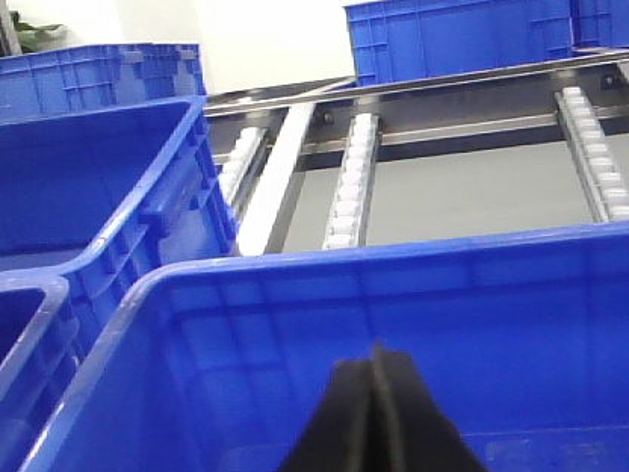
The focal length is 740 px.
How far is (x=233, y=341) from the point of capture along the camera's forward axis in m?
0.513

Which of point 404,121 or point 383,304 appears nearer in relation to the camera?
point 383,304

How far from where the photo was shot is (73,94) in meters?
1.581

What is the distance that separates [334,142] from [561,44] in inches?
22.61

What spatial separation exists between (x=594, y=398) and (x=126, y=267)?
13.92 inches

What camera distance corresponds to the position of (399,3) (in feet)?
4.750

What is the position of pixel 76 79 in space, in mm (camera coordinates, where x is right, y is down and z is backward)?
(-490, -324, -1567)

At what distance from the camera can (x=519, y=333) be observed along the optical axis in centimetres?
47.7

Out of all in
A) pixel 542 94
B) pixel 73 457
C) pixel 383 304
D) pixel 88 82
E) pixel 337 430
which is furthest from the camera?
pixel 88 82

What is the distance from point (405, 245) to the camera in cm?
46.8

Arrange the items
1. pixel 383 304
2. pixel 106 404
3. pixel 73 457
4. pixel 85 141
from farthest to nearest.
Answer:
1. pixel 85 141
2. pixel 383 304
3. pixel 106 404
4. pixel 73 457

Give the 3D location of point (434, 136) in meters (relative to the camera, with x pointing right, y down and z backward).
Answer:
(0.183, -0.151, -1.120)

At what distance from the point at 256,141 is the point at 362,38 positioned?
19.21 inches

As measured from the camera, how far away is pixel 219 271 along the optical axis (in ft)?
1.594

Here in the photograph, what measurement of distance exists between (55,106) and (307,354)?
1.266m

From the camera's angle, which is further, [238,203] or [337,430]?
[238,203]

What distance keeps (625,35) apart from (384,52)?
661 mm

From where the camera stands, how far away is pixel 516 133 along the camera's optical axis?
1088mm

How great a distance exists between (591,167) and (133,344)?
1.956 feet

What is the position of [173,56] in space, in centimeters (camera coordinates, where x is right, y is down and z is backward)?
(-36.2, -46.1, -192.6)

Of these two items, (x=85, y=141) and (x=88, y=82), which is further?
(x=88, y=82)

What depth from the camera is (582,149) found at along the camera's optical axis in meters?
0.905

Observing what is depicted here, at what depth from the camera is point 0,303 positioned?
0.523m
